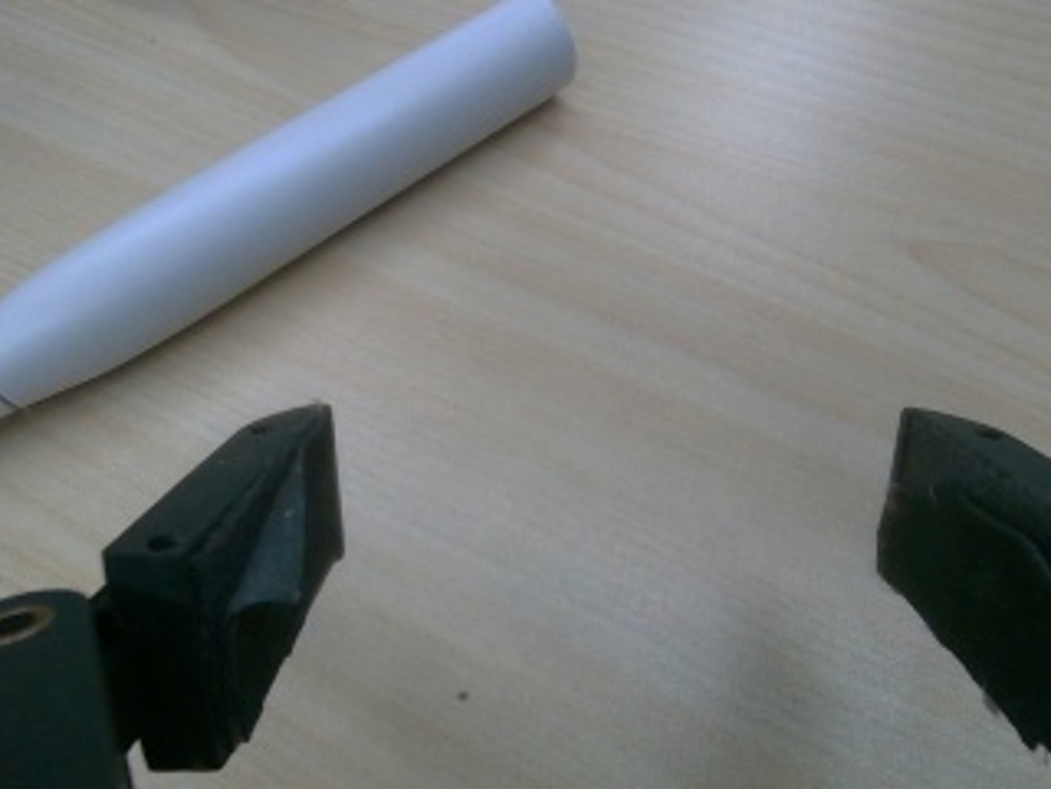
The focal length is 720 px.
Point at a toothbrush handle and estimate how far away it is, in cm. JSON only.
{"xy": [277, 182], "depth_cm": 15.6}
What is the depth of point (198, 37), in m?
0.213
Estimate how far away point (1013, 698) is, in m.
0.073
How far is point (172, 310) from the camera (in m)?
0.150
